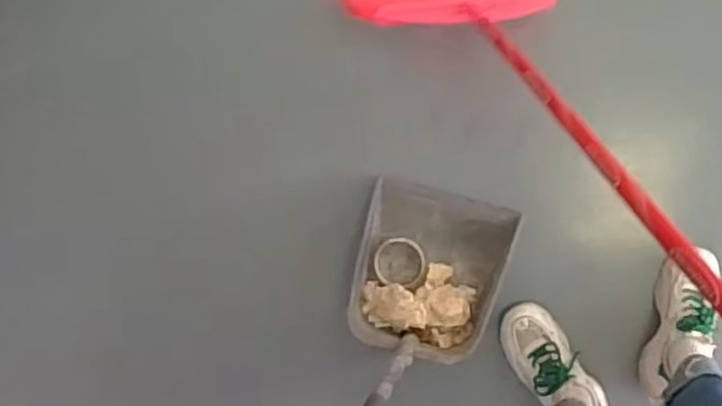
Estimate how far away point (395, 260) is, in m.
1.198
